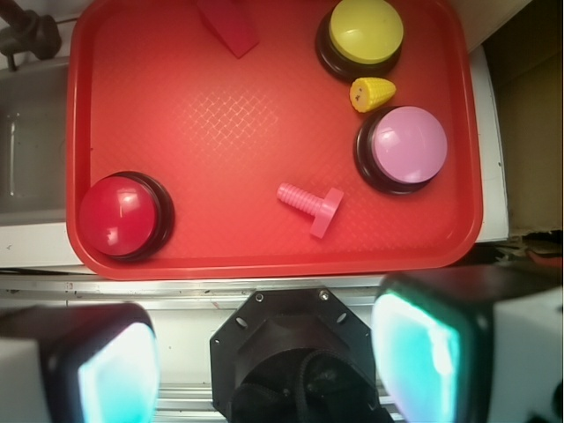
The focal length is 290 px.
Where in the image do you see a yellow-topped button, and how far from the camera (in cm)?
[362, 37], 26.9 cm

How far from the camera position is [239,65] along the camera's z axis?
0.969 feet

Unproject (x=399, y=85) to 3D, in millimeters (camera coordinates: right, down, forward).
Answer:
(139, -137, 298)

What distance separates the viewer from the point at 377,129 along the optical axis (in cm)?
26.5

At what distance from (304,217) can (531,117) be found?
0.254 meters

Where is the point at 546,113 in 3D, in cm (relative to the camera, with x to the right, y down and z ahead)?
(27.2, -10.0, 25.1)

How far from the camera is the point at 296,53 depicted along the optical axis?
297mm

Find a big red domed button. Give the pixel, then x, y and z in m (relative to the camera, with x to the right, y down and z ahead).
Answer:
(121, 217), at (-0.127, 0.001, 0.249)

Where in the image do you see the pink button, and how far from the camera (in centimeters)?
(404,147), 26.1 centimeters

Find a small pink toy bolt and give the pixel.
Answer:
(311, 205)

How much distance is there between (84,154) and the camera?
28.4 centimetres

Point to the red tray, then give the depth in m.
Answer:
(175,115), 0.292 m

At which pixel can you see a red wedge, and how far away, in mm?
[230,24], 289 mm

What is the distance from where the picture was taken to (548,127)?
251mm

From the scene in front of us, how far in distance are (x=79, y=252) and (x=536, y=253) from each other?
0.458 metres

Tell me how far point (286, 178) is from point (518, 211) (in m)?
0.251

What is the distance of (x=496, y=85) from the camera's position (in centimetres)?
30.0

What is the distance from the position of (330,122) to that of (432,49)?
14.4 cm

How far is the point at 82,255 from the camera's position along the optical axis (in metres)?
0.272

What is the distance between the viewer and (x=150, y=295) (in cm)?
28.4
